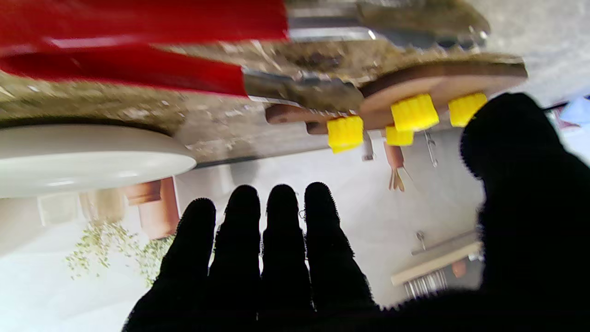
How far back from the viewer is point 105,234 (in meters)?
0.57

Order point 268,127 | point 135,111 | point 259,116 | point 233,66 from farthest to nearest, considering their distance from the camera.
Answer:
point 268,127, point 259,116, point 135,111, point 233,66

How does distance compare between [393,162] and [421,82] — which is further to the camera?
[393,162]

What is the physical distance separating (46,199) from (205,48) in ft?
2.09

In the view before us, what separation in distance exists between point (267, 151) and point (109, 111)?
38.6 centimetres

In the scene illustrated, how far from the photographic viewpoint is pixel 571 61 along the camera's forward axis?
1.020ft

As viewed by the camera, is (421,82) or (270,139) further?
(270,139)

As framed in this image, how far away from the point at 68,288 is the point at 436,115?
0.76m

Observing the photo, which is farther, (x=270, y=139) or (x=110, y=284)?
(x=110, y=284)

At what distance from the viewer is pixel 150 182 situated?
61.6 cm

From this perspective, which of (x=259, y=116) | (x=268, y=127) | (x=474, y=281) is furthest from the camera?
(x=474, y=281)

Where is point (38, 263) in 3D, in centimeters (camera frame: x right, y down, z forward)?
(-53.0, 21.0, 52.6)

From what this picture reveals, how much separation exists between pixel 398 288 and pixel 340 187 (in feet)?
1.17

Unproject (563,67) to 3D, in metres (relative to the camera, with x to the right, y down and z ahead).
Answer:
(0.374, -0.132, 0.332)

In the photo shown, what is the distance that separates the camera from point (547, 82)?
40.5cm

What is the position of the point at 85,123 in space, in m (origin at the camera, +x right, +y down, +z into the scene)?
(-0.181, -0.037, 0.224)

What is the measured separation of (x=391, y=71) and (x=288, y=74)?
10.5 cm

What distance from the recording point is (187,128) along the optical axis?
0.972ft

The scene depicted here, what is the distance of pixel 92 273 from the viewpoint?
0.56 metres

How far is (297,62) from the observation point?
18.7 centimetres

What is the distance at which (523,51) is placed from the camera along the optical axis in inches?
9.78

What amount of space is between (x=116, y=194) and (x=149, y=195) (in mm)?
69

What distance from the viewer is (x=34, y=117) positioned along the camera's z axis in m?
0.19
